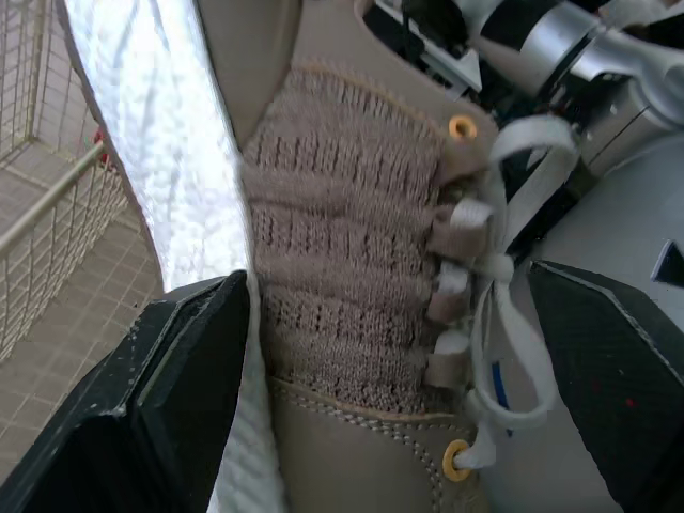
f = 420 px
which of pixel (x=110, y=130) and pixel (x=540, y=95) does the camera see from farther away Answer: pixel (x=540, y=95)
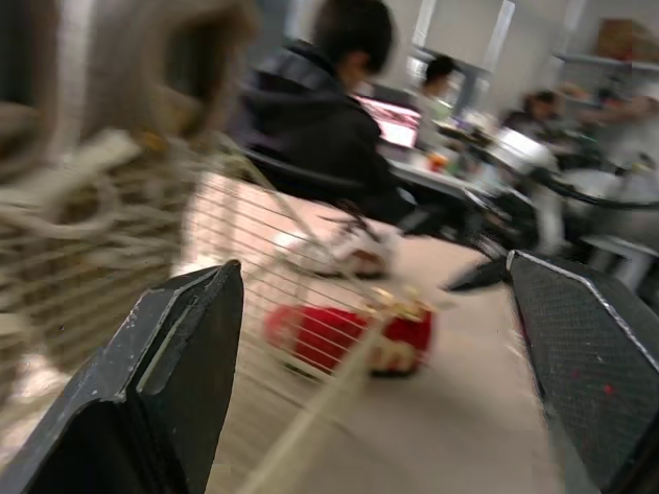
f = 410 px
which of pixel (x=217, y=304) and pixel (x=329, y=39) does the camera see from farther away Answer: pixel (x=329, y=39)
